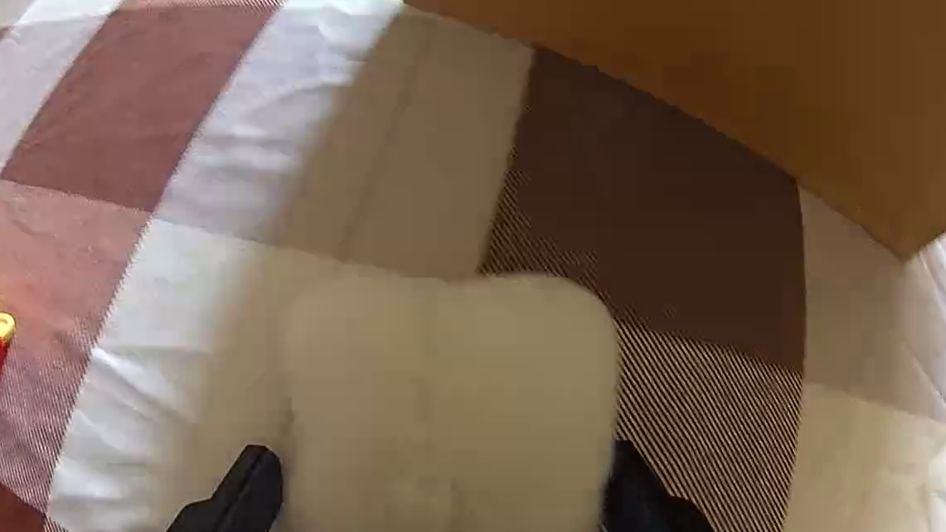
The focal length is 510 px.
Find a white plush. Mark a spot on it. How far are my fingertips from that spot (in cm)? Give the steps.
Where the fingertips would meet: at (442, 454), depth ≈ 12.9 cm
White plush: at (458, 413), depth ≈ 10.4 cm
Ahead = object depth - fingertip depth = 10.4 - 12.9 = -2.5 cm
Right of the fingertips ≈ 0.3 cm
Down from the fingertips ≈ -1.6 cm
Total distance = √(ahead² + right² + down²) = √((-2.5)² + 0.3² + (-1.6)²) = 3.0 cm
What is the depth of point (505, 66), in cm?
15.8
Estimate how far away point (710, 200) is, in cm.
14.1
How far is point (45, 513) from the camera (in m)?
0.112
